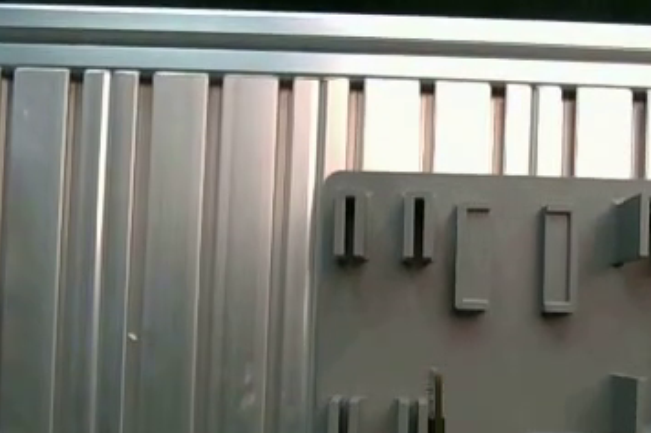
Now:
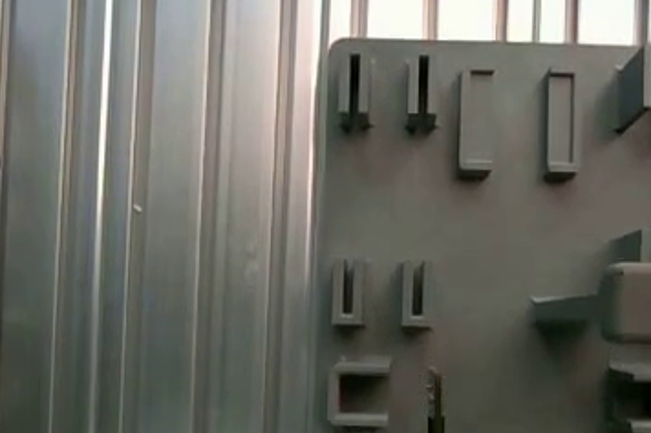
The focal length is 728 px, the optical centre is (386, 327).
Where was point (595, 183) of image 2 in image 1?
[591, 320]
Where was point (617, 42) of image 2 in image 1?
[614, 176]
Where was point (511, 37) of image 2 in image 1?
[507, 168]
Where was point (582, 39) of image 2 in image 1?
[579, 170]
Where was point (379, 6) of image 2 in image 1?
[375, 133]
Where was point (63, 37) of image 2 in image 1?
[57, 166]
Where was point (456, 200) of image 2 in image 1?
[452, 336]
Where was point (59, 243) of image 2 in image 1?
[54, 374]
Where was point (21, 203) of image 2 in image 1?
[15, 334]
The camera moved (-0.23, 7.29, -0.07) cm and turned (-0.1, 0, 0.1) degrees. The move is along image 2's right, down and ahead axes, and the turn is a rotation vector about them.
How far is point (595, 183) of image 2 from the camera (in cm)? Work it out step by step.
Match in image 1: (591, 320)
Lens distortion: small
Corrected for the turn = (591, 320) rotated by (0.1, 0, -0.1) degrees = (591, 318)
Parallax in y = 318 − 183 = 135 px
Pixels from centre = 318 − 327 = -9 px
Depth = (focal length × move down − pixels from centre × move ahead) / parallax = (728 × 7.29 − (-9) × (-0.07)) / 135 = (5307.12 − 0.63) / 135 = 5306.49 / 135 = 39.3 cm
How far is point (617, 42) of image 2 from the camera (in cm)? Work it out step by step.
Match in image 1: (614, 176)
Lens distortion: small
Corrected for the turn = (614, 176) rotated by (0.1, 0, -0.1) degrees = (614, 174)
Parallax in y = 174 − 42 = 132 px
Pixels from centre = 174 − 327 = -153 px
Depth = (focal length × move down − pixels from centre × move ahead) / parallax = (728 × 7.29 − (-153) × (-0.07)) / 132 = (5307.12 − 10.71) / 132 = 5296.41 / 132 = 40.1 cm
